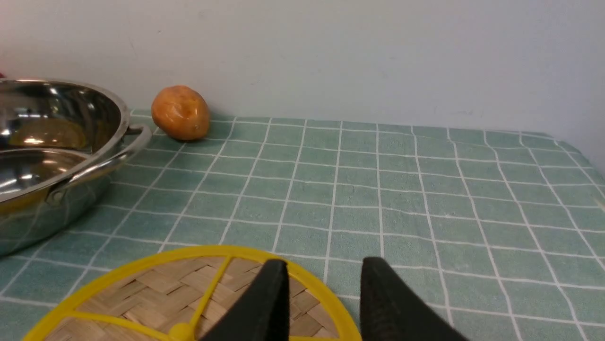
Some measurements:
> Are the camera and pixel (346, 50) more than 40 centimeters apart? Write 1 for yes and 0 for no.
1
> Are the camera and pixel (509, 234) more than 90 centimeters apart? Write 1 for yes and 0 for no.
0
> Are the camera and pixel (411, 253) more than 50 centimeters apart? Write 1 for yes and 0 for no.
0
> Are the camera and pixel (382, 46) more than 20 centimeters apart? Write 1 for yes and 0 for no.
1
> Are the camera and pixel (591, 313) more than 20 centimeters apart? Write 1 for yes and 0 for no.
1
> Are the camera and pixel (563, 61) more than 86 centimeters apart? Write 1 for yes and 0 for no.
0
